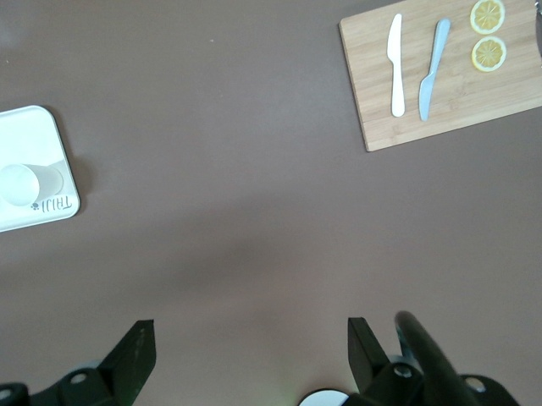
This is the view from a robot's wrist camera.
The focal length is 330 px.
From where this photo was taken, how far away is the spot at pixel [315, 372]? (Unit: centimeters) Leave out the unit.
70.4

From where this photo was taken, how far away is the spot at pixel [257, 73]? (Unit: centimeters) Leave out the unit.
60.5

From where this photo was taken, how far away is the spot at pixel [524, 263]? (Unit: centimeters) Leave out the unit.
65.6

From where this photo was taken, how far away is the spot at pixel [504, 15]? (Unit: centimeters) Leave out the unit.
57.7

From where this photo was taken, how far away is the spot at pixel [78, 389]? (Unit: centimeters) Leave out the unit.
9.8

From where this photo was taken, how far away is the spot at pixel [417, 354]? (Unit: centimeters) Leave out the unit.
10.8

